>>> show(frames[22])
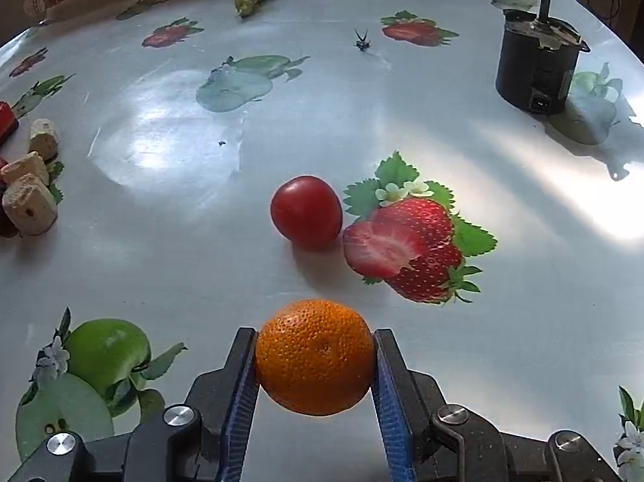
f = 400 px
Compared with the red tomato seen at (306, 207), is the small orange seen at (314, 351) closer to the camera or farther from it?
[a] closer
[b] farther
a
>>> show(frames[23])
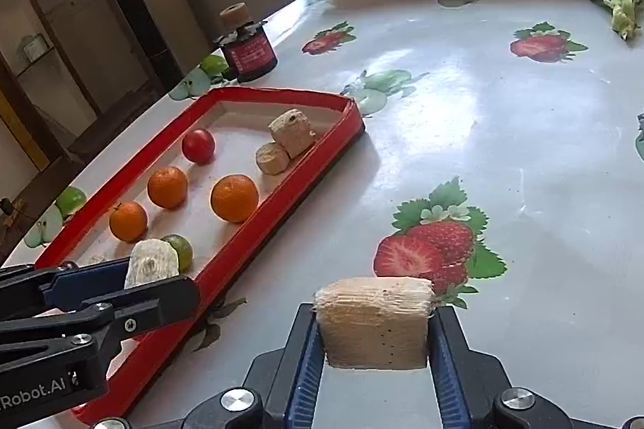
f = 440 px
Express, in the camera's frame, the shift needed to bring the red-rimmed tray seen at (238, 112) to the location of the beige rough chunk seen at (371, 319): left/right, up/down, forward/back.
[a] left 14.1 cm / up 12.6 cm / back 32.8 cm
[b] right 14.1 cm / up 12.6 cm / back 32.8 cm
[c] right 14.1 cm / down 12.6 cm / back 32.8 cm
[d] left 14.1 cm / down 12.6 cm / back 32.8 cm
c
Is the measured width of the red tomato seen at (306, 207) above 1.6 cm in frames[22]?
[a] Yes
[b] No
a
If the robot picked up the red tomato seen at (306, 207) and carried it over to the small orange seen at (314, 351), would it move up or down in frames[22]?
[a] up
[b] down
b
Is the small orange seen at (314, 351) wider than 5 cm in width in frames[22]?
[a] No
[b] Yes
a
